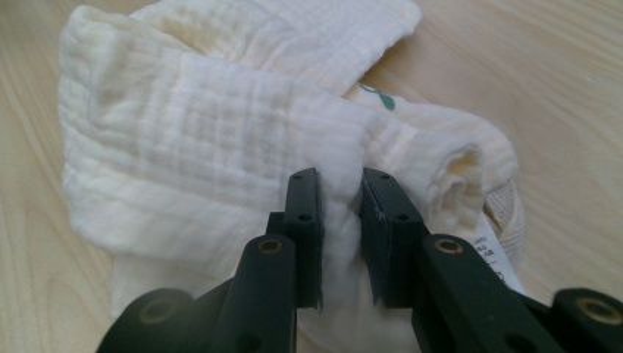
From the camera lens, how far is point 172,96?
0.395 ft

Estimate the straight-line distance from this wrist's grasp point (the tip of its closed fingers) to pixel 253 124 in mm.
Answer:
39

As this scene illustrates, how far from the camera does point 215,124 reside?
115mm

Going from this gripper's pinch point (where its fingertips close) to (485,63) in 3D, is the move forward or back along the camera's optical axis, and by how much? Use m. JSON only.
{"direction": "forward", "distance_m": 0.021}

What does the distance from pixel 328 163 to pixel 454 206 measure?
0.038m

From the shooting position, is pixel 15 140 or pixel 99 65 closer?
pixel 99 65

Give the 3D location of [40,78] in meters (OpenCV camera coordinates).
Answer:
(-0.152, -0.055, 0.179)

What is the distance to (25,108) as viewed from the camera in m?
0.170

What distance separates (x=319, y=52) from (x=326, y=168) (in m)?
0.061

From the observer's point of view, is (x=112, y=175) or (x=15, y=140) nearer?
(x=112, y=175)

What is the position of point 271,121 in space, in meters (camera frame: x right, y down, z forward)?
(-0.014, -0.020, 0.115)

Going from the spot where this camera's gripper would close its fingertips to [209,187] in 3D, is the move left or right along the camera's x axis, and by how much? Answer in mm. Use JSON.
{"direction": "left", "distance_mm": 42}

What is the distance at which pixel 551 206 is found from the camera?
105 mm

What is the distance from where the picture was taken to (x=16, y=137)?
6.36 inches

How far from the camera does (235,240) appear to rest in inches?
3.77

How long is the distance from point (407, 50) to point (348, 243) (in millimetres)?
96

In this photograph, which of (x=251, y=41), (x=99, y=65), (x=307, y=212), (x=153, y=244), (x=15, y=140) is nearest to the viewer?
(x=307, y=212)

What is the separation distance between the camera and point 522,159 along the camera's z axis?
0.373ft

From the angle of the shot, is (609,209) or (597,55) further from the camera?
(597,55)

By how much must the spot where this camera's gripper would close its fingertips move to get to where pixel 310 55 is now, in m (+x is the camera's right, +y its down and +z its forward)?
(-0.009, -0.057, 0.022)

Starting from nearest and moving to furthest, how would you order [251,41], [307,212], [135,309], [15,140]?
[135,309] < [307,212] < [251,41] < [15,140]

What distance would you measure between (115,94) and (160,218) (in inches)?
2.11

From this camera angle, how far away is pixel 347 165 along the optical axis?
98 millimetres

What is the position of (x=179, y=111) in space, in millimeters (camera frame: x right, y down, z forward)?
(-48, -24, 118)

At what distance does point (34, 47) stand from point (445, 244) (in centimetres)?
25.0

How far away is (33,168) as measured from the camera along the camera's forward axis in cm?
15.1

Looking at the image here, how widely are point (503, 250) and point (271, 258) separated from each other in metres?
0.067
